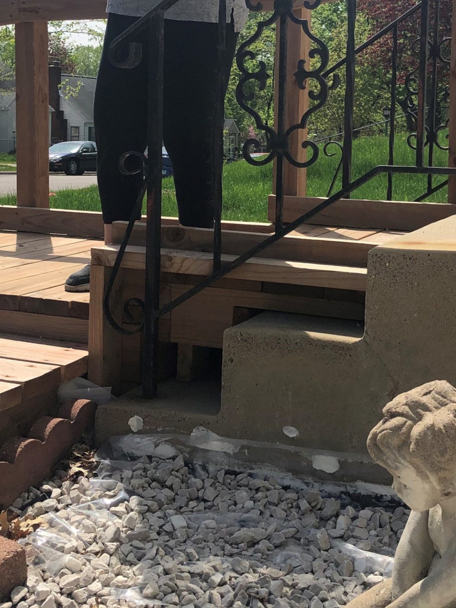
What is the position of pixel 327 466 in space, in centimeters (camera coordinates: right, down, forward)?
(28, 45, 238)

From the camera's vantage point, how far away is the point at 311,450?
2.40 metres

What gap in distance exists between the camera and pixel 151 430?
8.64 ft

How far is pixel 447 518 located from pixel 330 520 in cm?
100

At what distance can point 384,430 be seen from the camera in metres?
1.27

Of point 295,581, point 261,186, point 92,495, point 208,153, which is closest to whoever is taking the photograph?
point 295,581

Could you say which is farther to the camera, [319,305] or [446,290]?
[319,305]

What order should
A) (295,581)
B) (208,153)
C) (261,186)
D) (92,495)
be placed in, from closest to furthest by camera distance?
1. (295,581)
2. (92,495)
3. (208,153)
4. (261,186)

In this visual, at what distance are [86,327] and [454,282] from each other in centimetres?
137

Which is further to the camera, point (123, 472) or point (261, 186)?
point (261, 186)

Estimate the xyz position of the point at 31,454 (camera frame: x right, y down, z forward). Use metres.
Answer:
(-0.55, 0.42, 2.47)

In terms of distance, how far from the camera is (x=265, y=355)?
2425 mm

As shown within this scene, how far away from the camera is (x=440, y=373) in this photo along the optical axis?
7.14ft

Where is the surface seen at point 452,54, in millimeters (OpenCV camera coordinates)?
(872, -968, 3127)

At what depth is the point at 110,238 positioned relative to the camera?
2.91m

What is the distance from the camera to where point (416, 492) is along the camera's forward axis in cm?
127

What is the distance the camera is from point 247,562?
6.94 ft

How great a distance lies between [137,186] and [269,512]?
1.20 metres

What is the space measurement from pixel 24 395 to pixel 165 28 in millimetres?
1270

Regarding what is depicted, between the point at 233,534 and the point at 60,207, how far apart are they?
4621 mm

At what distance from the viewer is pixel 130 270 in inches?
111

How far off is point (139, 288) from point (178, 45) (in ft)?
2.73

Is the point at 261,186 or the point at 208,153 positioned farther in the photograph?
the point at 261,186
